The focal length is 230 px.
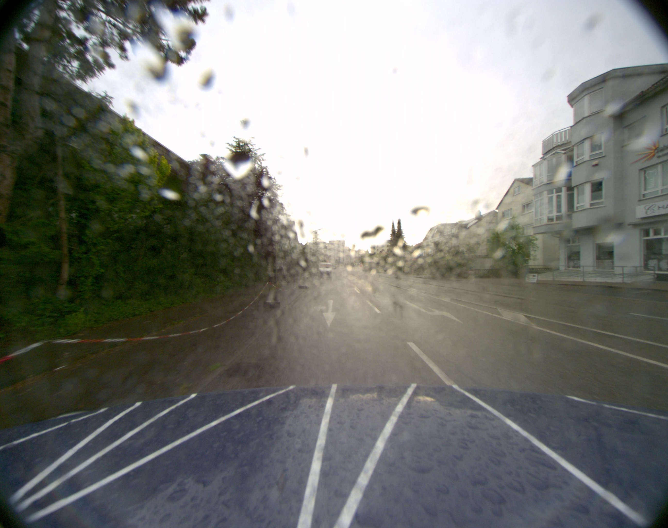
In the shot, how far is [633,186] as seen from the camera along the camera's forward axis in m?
13.2

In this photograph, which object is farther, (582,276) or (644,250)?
(582,276)

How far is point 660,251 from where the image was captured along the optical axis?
1396 centimetres

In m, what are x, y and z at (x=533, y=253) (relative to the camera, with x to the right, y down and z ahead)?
(23.08, -1.59, 27.37)

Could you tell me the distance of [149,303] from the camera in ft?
27.3

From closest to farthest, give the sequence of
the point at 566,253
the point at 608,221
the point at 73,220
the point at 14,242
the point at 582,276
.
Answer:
the point at 14,242 < the point at 73,220 < the point at 608,221 < the point at 582,276 < the point at 566,253

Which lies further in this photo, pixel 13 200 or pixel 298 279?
pixel 298 279

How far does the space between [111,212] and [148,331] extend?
3483 millimetres

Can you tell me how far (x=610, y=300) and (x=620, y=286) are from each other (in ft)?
11.7

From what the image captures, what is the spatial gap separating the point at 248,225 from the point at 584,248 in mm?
23111

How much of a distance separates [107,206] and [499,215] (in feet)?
164

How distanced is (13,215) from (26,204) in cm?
37

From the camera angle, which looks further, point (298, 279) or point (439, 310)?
point (298, 279)

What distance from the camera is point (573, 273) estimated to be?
50.5 feet

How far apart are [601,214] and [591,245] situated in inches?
106

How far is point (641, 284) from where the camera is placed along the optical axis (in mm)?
12245

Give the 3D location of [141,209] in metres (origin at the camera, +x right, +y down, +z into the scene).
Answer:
(-5.95, -1.76, 7.21)

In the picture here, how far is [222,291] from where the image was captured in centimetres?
1347

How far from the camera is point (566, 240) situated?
59.6 ft

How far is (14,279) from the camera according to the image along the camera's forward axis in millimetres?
4457

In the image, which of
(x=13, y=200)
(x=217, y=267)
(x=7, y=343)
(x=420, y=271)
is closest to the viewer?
(x=7, y=343)

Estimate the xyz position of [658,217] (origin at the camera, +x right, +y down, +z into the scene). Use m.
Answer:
(16.47, -2.52, 11.96)

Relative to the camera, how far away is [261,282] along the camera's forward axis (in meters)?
19.8
